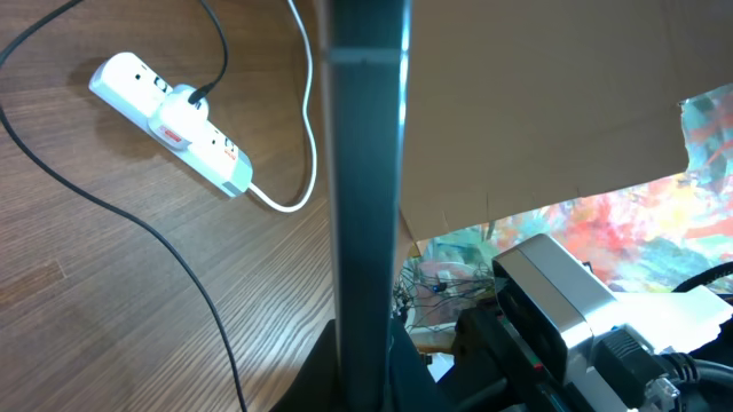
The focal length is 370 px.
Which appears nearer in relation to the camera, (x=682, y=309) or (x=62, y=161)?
(x=682, y=309)

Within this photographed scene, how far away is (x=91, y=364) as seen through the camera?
31.8 centimetres

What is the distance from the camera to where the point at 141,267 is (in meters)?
0.38

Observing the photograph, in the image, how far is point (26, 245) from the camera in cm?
30.1

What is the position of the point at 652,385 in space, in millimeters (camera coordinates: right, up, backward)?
(91, -57, -117)

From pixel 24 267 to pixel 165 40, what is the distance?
0.32 meters

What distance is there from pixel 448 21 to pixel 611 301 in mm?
776

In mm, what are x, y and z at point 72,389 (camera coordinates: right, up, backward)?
(-243, -151, -303)

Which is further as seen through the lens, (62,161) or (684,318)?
(62,161)

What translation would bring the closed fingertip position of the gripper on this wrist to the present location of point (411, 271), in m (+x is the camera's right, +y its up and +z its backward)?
(0.307, -0.412, -2.463)

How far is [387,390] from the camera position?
0.221ft

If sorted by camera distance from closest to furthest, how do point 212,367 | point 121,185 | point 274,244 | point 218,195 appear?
point 121,185
point 212,367
point 218,195
point 274,244

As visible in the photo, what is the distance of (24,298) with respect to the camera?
291 mm

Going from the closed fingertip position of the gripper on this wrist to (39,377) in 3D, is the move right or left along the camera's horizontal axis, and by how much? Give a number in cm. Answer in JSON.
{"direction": "left", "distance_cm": 25.5}

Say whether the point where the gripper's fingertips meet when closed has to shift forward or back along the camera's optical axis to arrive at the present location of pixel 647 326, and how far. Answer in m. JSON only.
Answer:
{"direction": "forward", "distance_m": 0.024}

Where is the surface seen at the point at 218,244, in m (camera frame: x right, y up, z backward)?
(-0.189, -0.047, -0.469)

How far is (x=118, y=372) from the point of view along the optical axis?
33.4 cm

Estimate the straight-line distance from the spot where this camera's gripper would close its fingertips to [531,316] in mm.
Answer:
79

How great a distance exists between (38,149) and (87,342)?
176mm

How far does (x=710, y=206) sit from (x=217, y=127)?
2708 mm

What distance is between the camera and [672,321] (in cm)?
12.7

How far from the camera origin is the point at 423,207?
1.01m

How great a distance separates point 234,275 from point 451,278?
220.3 centimetres

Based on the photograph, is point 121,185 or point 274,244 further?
point 274,244

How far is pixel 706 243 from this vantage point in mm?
2212

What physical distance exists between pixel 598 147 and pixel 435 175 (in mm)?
363

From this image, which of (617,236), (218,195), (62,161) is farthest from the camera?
(617,236)
